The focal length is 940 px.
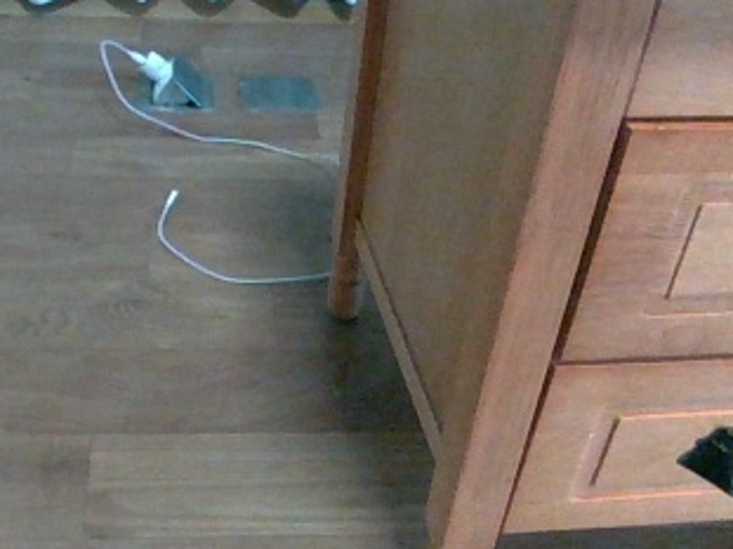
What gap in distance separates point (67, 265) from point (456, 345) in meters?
0.575

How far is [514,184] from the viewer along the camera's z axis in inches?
19.02

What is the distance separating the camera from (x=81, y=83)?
144.3 cm

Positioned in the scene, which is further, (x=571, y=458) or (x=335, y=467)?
(x=335, y=467)

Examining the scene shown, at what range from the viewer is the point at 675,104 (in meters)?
0.457

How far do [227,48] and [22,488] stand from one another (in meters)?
1.034

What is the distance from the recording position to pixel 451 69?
58.7cm

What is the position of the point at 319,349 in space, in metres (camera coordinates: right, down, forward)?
(-0.049, 0.075, 0.949)

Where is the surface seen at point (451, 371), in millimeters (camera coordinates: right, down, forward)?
(53, 62, 623)

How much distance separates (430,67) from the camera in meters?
0.630

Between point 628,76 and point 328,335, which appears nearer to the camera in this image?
point 628,76

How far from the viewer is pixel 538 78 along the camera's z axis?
1.462ft

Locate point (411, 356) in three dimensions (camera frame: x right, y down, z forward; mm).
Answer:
(32, 62, 725)

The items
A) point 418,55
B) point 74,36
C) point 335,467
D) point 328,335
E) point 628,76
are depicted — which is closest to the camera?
point 628,76

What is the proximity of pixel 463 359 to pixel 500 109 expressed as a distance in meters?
0.153

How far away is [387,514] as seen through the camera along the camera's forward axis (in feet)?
2.559

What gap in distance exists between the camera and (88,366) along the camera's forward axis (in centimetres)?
89.2

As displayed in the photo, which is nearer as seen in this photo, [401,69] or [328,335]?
[401,69]

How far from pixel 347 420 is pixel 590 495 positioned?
0.962 feet

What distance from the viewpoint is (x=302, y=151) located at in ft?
4.266

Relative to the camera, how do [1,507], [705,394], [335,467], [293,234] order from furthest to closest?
[293,234] > [335,467] > [1,507] > [705,394]

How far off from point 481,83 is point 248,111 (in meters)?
0.914

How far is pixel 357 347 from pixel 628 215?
499mm
